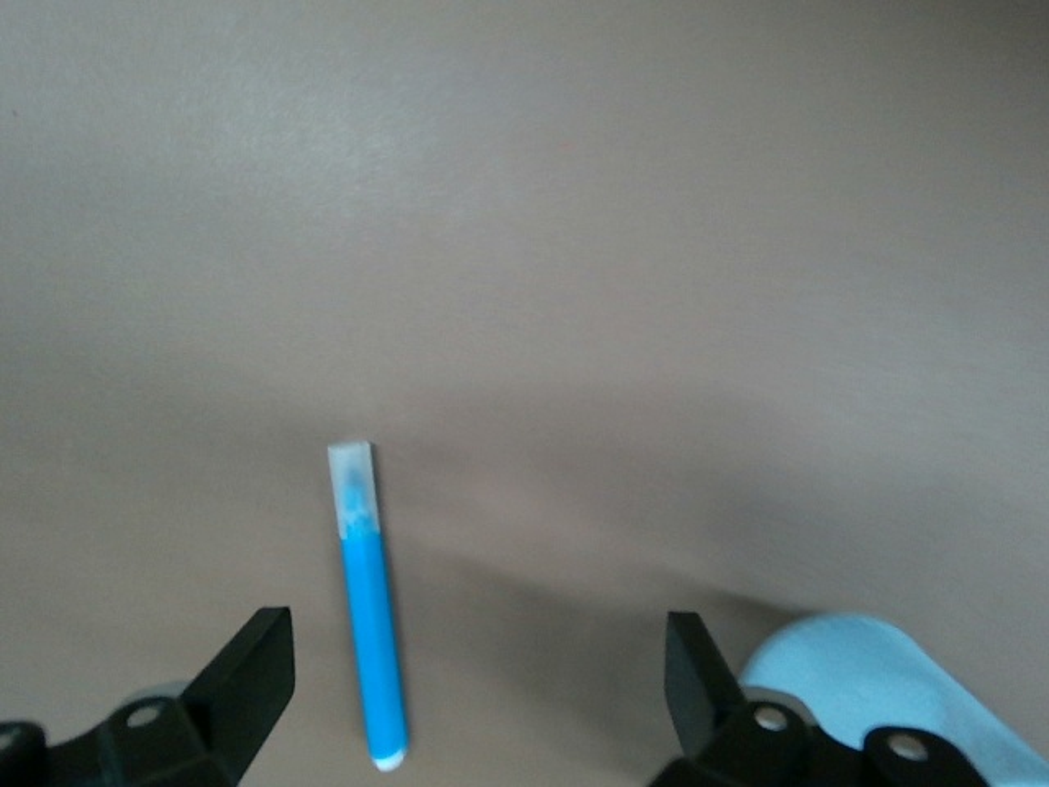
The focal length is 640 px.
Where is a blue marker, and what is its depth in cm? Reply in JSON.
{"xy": [367, 633], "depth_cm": 24.6}
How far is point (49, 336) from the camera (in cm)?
24.1
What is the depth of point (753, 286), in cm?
23.5
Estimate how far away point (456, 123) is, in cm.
22.8
